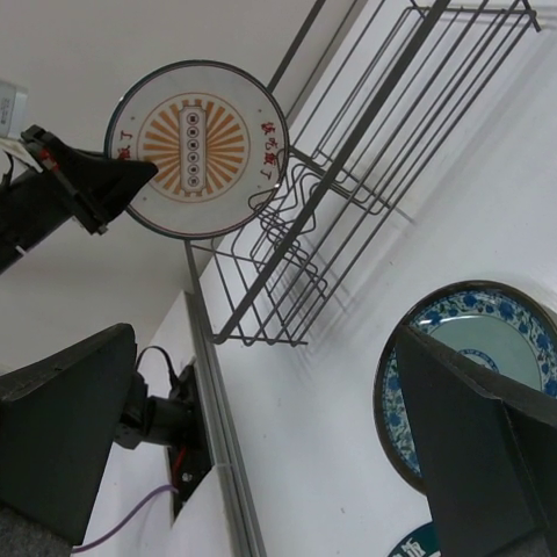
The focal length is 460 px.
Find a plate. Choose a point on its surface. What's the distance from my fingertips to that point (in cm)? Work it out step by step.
Where the fingertips would meet: pixel (263, 334), depth ~ 14.9 cm
Plate: pixel (197, 118), depth ~ 47.3 cm
Forward = object depth - fingertip depth = 47.3 - 14.9 = 32.4 cm
Right of the fingertips ~ -8.1 cm
Down from the fingertips ~ -18.2 cm
Total distance = sqrt(forward**2 + right**2 + down**2) = sqrt(32.4**2 + (-8.1)**2 + (-18.2)**2) = 38.0 cm
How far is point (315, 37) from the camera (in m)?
0.700
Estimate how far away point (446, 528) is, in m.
0.104
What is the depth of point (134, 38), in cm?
63.9
